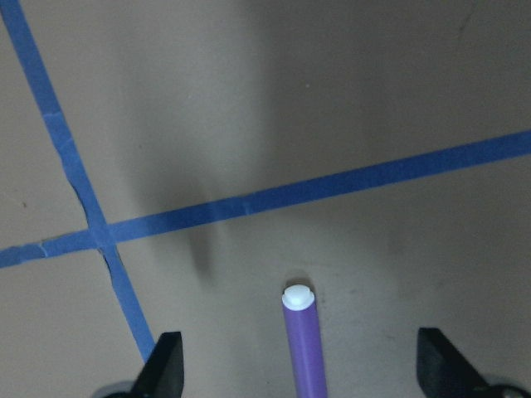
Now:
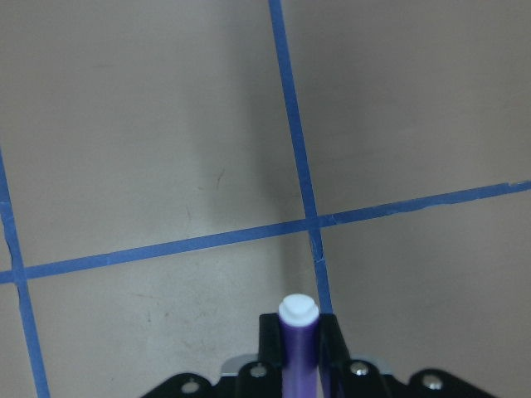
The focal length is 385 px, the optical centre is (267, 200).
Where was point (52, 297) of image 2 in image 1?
[161, 269]
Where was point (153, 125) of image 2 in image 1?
out of view
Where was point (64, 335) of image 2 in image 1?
[187, 324]
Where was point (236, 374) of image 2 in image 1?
on the gripper
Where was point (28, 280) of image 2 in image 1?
[118, 244]
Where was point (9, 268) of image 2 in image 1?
[84, 226]
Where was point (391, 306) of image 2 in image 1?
out of view
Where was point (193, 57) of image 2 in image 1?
out of view
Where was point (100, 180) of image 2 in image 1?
[218, 53]
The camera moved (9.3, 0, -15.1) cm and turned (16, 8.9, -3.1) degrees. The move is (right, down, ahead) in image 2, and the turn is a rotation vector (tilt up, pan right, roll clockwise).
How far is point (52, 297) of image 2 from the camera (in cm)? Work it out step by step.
Same point in image 1: (161, 269)
Lens distortion: small
Corrected for the turn = (161, 269) rotated by (-16, -8.9, 3.1) degrees = (71, 389)
Parallax in y = 389 - 297 = 92 px
Pixels from centre = 389 - 200 = 189 px
Depth = (focal length * move down - pixels from centre * move ahead) / parallax = (385 * 0 - 189 * (-15.1)) / 92 = (0 - (-2853.9)) / 92 = 2853.9 / 92 = 31.0 cm
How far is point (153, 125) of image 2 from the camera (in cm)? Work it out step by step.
Same point in image 1: out of view, so can't triangulate
Depth by eye: about 31.2 cm
